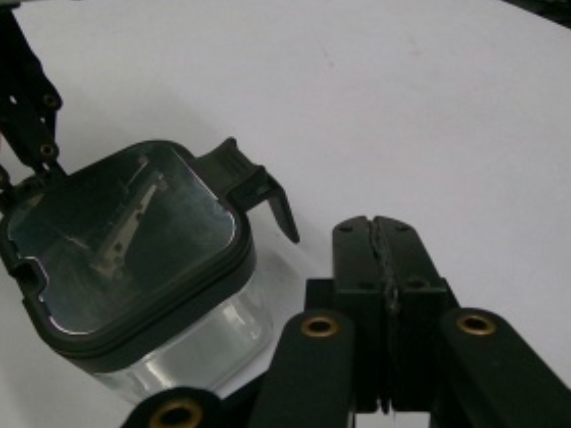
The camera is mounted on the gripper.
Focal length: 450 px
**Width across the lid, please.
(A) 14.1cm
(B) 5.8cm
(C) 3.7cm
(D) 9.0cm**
(D)

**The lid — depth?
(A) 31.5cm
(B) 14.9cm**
(B)

